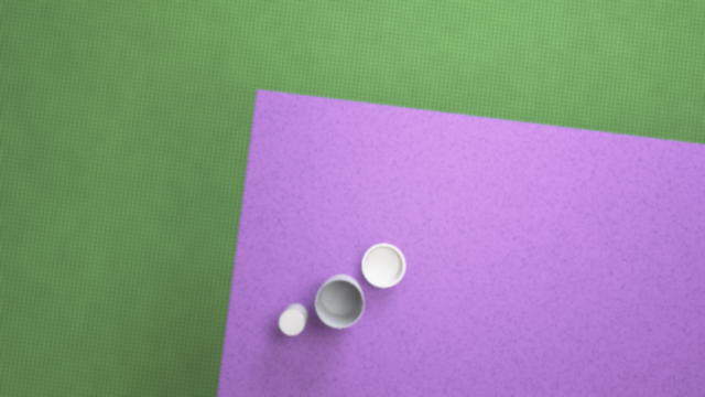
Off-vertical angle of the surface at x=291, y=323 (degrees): 90 deg
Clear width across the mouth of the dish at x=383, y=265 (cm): 7 centimeters
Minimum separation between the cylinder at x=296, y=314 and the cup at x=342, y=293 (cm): 3 centimeters
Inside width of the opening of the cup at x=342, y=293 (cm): 8 centimeters
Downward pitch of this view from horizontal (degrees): 88 deg
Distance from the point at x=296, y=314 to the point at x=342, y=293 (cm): 10 centimeters
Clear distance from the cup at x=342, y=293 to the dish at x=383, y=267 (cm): 2 centimeters
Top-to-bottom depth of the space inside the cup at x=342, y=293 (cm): 10 centimeters
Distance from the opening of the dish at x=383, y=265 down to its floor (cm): 3 centimeters
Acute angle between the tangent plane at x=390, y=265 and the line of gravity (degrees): 90 deg
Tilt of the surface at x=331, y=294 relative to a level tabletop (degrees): 0 deg
